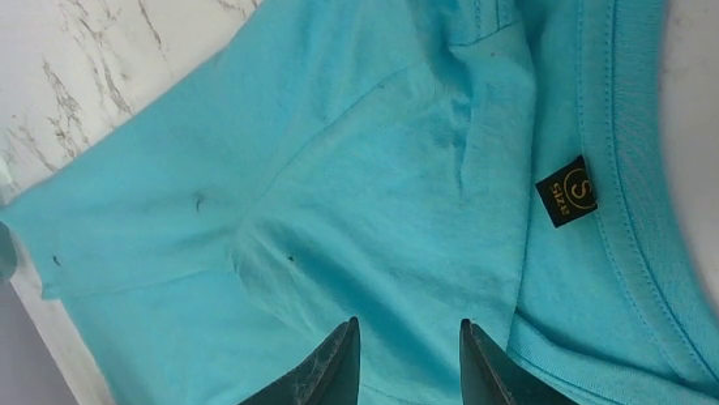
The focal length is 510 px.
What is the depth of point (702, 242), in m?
0.151
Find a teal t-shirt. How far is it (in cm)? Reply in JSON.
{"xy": [343, 169], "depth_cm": 21.4}
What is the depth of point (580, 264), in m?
0.172
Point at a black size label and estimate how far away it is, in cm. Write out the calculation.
Position in the image: (566, 192)
Endpoints: (544, 204), (590, 181)
Span in the image = √((590 − 544)² + (204 − 181)²) = 51 px
True span ≈ 1.6 cm
Distance = focal length × true span ÷ span in the image = 510 × 1.6 ÷ 51 = 16.0 cm
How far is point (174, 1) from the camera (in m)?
0.252
